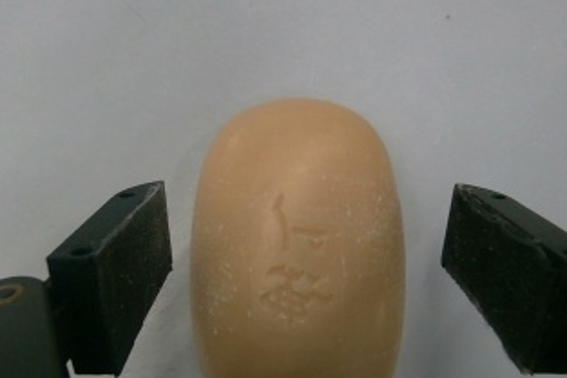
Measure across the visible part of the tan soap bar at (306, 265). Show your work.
Real size ≈ 5.2 cm
Endpoints: (191, 265), (403, 265)
Apparent size = 403 − 191 = 212 px
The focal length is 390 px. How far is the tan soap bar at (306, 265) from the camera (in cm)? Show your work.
Depth = focal length × real size ÷ apparent size = 390 × 5.2 ÷ 212 = 9.6 cm
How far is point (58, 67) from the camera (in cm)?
13.7
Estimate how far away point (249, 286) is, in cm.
8.8
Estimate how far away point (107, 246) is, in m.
0.073
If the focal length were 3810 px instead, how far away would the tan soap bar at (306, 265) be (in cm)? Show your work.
Depth = focal length × real size ÷ apparent size = 3810 × 5.2 ÷ 212 = 93.5 cm
